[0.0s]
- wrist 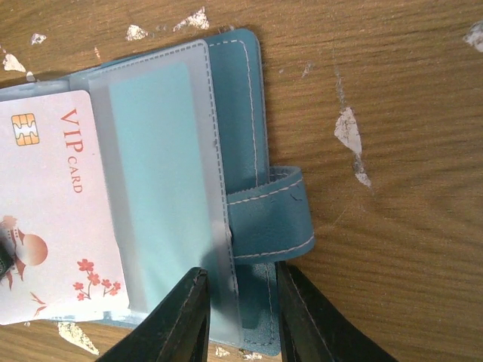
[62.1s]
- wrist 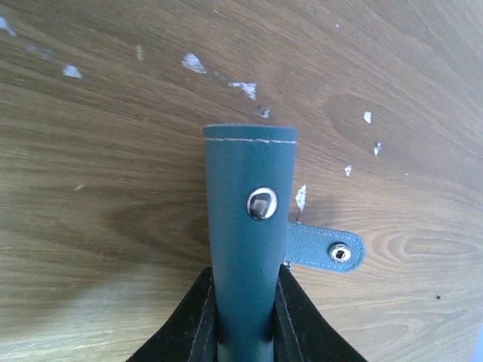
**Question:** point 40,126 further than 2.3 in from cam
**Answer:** Yes.

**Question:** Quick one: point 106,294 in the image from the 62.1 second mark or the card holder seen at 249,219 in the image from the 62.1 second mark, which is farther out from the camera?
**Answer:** Point 106,294 in the image from the 62.1 second mark is further away.

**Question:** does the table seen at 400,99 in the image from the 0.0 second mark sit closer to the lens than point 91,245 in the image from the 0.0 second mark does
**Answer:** Yes.

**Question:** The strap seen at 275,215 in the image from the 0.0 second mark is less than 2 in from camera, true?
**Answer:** No.

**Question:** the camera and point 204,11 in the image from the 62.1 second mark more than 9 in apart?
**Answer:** No.

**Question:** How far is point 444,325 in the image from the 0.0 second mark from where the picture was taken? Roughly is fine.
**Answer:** I'd estimate 3 in.

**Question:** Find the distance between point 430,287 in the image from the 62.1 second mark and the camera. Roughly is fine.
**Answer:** Around 10 in.

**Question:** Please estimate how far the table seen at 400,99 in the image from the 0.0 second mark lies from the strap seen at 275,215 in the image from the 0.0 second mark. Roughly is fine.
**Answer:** About 2 in, straight-line.

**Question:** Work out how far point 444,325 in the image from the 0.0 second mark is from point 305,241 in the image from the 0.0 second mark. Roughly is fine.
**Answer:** ~2 in

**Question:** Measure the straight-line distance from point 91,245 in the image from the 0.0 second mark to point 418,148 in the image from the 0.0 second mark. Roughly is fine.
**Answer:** 4 in

